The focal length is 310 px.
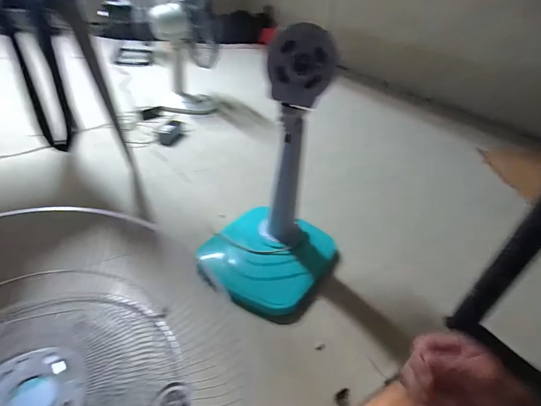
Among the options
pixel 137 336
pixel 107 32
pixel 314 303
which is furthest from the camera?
pixel 107 32

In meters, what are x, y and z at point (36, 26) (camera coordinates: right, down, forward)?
(-0.524, -0.395, 0.700)

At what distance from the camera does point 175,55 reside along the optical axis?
4.608 feet

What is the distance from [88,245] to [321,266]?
50.8 cm

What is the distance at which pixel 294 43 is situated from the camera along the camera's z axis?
496 millimetres

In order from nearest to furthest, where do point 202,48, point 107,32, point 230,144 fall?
point 230,144
point 202,48
point 107,32

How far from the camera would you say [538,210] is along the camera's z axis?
47.5 cm

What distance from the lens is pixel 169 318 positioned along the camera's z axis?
0.581m

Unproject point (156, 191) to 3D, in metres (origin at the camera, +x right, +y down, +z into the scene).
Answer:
(-0.334, -0.032, 0.913)

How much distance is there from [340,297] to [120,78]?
1832mm

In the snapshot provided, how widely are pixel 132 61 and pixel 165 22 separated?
0.976 metres

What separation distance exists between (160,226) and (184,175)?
0.235 m

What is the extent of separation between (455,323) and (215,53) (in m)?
1.350

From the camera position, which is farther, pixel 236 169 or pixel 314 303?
pixel 236 169

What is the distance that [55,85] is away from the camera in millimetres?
783

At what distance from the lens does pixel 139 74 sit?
6.145 feet

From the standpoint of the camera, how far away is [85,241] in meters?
0.677

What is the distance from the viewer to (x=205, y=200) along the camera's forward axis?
916mm

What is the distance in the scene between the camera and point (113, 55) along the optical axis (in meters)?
2.043

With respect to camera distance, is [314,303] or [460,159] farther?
[460,159]

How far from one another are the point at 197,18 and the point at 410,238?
1214mm

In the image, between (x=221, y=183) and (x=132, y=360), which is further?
(x=221, y=183)

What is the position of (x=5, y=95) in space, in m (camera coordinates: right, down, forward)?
(-1.193, -0.482, 1.403)
